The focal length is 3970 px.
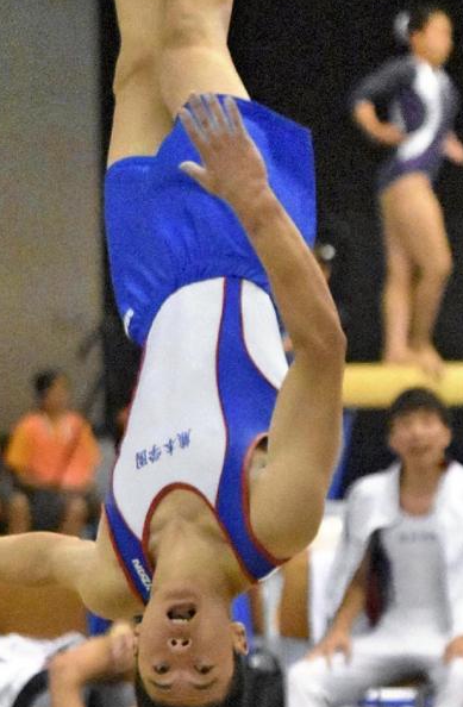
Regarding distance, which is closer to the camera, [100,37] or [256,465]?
[256,465]

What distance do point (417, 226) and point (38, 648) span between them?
4688mm

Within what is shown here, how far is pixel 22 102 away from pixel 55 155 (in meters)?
0.38

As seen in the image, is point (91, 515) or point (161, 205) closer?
point (161, 205)

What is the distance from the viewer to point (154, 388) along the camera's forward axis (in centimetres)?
760

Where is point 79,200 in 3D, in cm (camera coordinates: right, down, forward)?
(-91, -92, 2379)

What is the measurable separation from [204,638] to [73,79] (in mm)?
16800

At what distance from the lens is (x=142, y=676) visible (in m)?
7.04

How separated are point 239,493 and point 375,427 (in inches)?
571

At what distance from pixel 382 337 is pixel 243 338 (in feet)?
52.6

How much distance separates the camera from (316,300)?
630 cm

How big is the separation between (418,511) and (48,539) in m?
3.99

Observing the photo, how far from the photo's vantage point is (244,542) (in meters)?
6.95

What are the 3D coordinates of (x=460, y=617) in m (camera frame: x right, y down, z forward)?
(0.65, 0.75, 11.26)

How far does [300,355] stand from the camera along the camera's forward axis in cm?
647

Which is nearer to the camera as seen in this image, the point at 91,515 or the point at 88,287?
the point at 91,515

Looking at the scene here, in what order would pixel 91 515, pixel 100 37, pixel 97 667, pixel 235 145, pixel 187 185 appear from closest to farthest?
pixel 235 145 → pixel 187 185 → pixel 97 667 → pixel 91 515 → pixel 100 37

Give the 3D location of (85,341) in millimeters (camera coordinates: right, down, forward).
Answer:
(-831, -71, 22549)

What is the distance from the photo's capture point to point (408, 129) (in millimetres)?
16379

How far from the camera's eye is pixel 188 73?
817 cm

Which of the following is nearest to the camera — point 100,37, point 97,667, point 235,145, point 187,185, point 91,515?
point 235,145

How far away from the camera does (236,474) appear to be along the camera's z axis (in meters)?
7.07

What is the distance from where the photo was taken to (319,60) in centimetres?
2339
